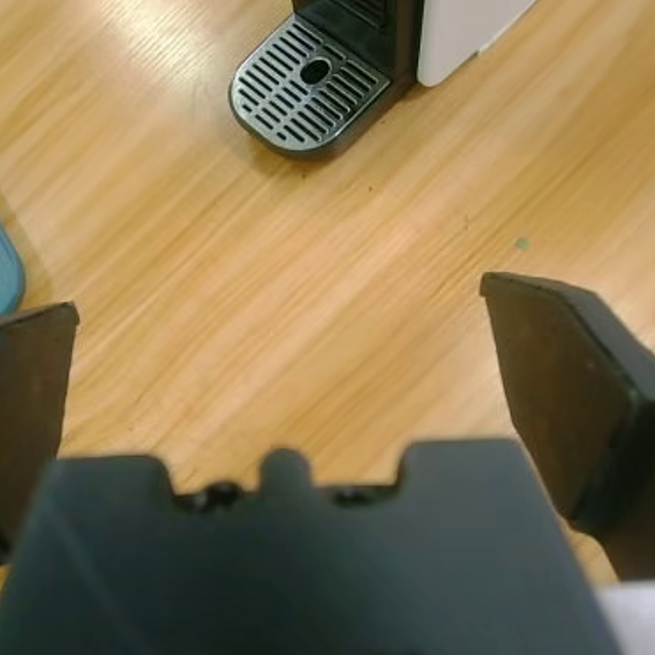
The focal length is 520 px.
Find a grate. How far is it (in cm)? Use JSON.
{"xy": [299, 90], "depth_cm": 31.7}
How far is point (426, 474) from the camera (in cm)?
5.3
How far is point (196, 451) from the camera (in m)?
0.299
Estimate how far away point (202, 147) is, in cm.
34.8
